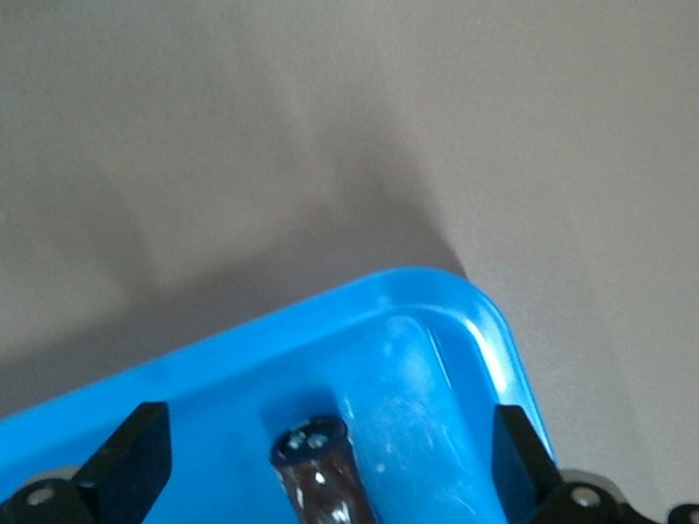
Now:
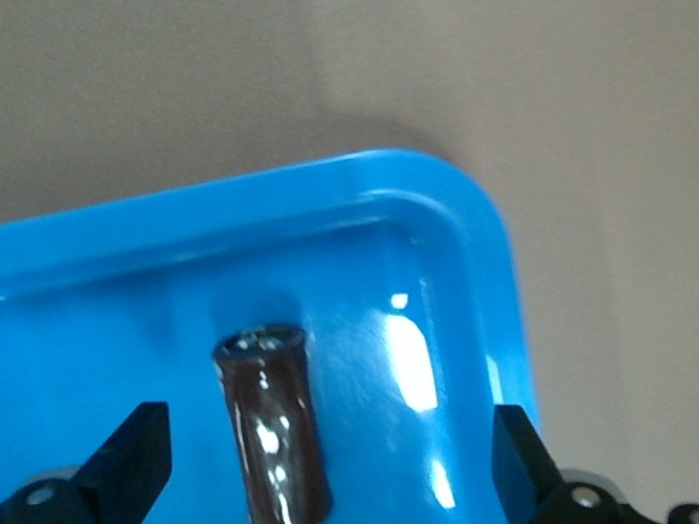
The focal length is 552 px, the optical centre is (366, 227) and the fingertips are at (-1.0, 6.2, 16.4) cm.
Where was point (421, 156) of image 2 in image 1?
[420, 269]
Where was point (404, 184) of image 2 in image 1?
[411, 297]
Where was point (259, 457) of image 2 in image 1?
out of view
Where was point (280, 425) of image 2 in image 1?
[339, 512]
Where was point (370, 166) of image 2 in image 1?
[378, 286]
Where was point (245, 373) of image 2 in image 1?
[302, 475]
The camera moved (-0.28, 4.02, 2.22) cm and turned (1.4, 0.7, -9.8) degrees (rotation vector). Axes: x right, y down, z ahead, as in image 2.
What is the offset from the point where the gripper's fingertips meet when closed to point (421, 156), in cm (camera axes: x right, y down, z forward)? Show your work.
Match in image 1: (420, 269)
Lens distortion: small
With the camera's turn undone = (420, 269) rotated by (-1.4, -0.7, 9.8) degrees = (404, 291)
Disparity in y = 291 - 156 = 135 px
Pixels from centre = 291 - 227 = 64 px
Depth = (focal length * move down - pixels from centre * move ahead) / disparity = (552 * 4.02 - 64 * 2.22) / 135 = (2219.04 - 142.08) / 135 = 2076.96 / 135 = 15.4 cm
Right of the camera = (x - centre x) * depth / focal length = (421 - 366) * 15.4 / 552 = 1.5 cm
Down from the camera = (y - centre y) * depth / focal length = (156 - 227) * 15.4 / 552 = -2.0 cm
Offset = (right, down, depth) - fingertips = (1.5, -2.0, 15.4) - (-1.0, 6.2, 16.4) = (2.5, -8.2, -1.0) cm
Would closing now pinch that exact spot? no
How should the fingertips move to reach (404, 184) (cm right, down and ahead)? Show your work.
Match in image 1: (411, 297)
Lens distortion: small
With the camera's turn undone = (411, 297) rotated by (-1.4, -0.7, 9.8) degrees = (391, 317)
Disparity in y = 317 - 184 = 133 px
Pixels from centre = 317 - 227 = 90 px
Depth = (focal length * move down - pixels from centre * move ahead) / disparity = (552 * 4.02 - 90 * 2.22) / 133 = (2219.04 - 199.8) / 133 = 2019.24 / 133 = 15.2 cm
Right of the camera = (x - centre x) * depth / focal length = (404 - 366) * 15.2 / 552 = 1.0 cm
Down from the camera = (y - centre y) * depth / focal length = (184 - 227) * 15.2 / 552 = -1.2 cm
Offset = (right, down, depth) - fingertips = (1.0, -1.2, 15.2) - (-1.0, 6.2, 16.4) = (2.0, -7.4, -1.2) cm
Would closing now pinch that exact spot? no
